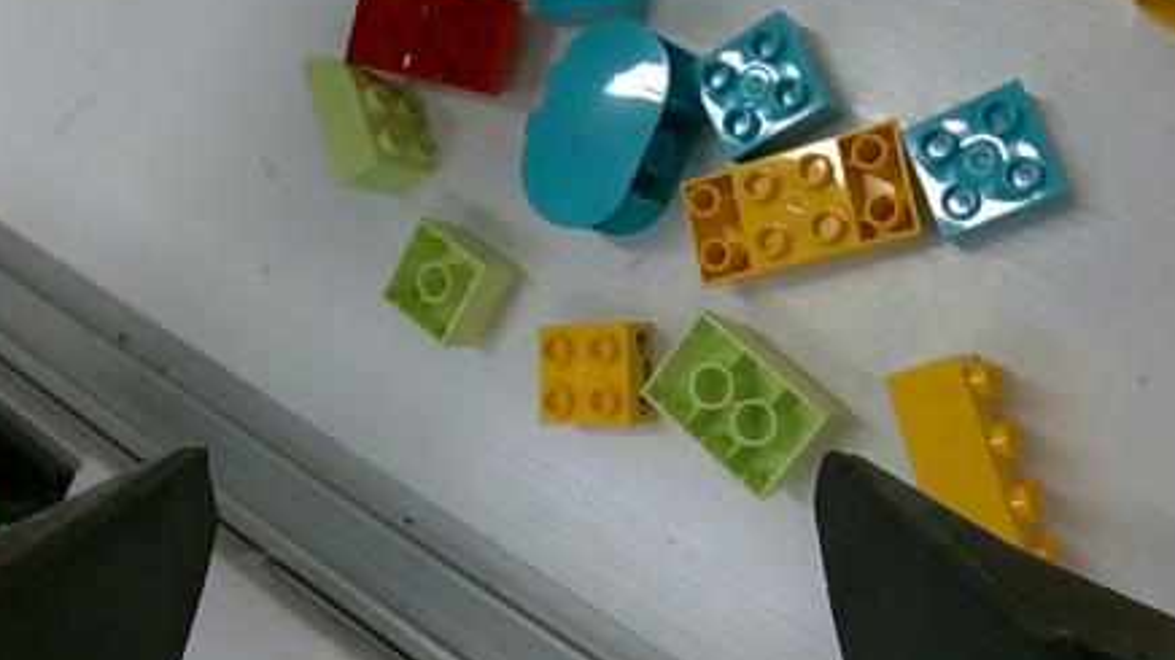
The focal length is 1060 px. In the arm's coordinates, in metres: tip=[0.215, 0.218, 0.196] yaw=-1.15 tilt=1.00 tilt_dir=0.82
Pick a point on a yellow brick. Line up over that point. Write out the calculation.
Yellow brick: at (596, 365)
Spot straight below the gripper: (859, 422)
Offset right in the picture ≈ -0.073 m
Offset up in the picture ≈ 0.015 m
Picture right, in the arm's axes = (cos(yaw), sin(yaw)) = (cos(-1.15), sin(-1.15)) = (0.408, -0.913)
Picture up, in the arm's axes = (-sin(yaw), cos(yaw)) = (0.913, 0.408)
Move = offset right × picture right + offset up × picture up = -0.073 × (0.408, -0.913) + 0.015 × (0.913, 0.408) = (-0.016, 0.073) m
Target = tip + move = (0.215, 0.218) + (-0.016, 0.073) = (0.199, 0.291) m
Distance to move = √((-0.016)² + 0.073²) = 0.075 m
Lined up before the move (within 0.02 m)? 0.075 ≥ 0.02, so no
